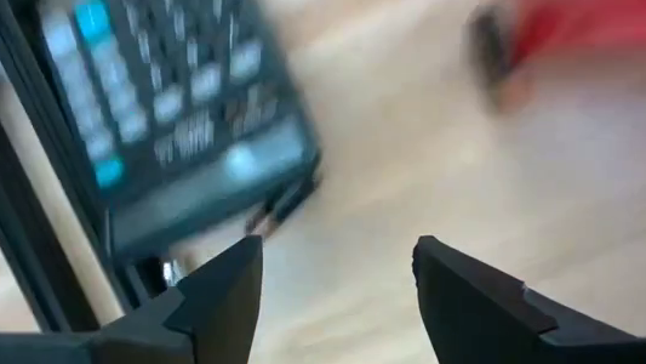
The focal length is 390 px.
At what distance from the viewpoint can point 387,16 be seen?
0.188 metres

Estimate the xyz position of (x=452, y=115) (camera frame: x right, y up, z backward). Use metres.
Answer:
(0.061, 0.031, -0.189)

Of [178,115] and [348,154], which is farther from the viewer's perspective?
[348,154]

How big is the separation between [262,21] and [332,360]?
174 millimetres

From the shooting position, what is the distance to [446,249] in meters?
0.097

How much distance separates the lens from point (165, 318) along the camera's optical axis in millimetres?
60

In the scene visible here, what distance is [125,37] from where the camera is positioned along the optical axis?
0.182 meters

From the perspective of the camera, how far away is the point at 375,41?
0.190 meters

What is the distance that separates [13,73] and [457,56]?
22.1 cm

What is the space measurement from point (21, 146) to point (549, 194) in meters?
0.267

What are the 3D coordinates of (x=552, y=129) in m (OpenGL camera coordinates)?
(0.105, 0.024, -0.184)

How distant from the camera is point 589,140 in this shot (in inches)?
7.18

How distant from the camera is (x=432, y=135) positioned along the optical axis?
191 mm

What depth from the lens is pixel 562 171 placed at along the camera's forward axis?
18.5 cm

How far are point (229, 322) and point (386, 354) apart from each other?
15.4 cm

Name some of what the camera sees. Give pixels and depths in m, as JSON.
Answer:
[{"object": "dark calculator", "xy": [170, 100], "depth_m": 0.177}]

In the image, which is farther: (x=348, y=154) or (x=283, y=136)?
(x=348, y=154)
